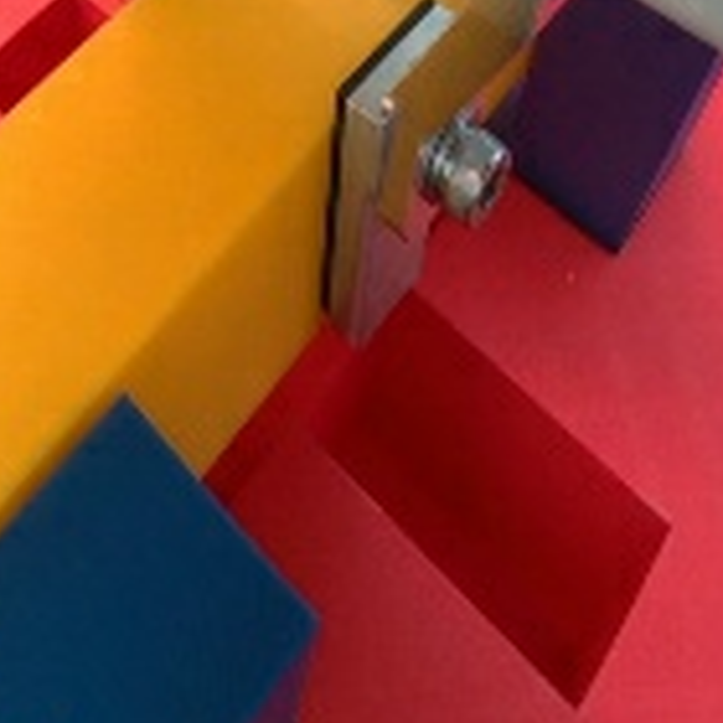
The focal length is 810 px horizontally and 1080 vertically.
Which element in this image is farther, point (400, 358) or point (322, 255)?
point (400, 358)

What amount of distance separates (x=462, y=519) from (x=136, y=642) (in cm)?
13.0

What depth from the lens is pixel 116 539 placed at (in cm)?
8.2

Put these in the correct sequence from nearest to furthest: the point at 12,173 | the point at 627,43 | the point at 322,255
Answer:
the point at 12,173
the point at 322,255
the point at 627,43

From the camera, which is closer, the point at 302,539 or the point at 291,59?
the point at 291,59

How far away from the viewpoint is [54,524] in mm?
82

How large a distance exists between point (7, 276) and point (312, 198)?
0.04 metres

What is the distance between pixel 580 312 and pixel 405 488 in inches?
2.15

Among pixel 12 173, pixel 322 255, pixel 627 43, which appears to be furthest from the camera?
pixel 627 43

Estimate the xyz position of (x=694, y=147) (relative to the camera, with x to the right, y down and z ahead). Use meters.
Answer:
(0.075, -0.037, 0.197)

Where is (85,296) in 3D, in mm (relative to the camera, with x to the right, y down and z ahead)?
(-34, -6, 97)

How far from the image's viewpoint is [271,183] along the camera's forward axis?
109 millimetres

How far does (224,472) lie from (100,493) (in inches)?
2.93

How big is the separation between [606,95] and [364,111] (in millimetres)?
73

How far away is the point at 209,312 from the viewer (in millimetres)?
106

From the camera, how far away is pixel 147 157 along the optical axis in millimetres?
108

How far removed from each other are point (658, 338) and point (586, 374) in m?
0.02

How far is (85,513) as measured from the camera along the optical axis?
8.3cm

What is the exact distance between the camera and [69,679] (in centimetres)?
7.6

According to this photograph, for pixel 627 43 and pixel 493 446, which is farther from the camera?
pixel 493 446

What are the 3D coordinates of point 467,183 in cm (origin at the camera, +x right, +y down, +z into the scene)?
(1.4, -1.8, 11.3)

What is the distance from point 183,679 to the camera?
0.08m

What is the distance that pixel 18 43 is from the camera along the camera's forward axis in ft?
0.62
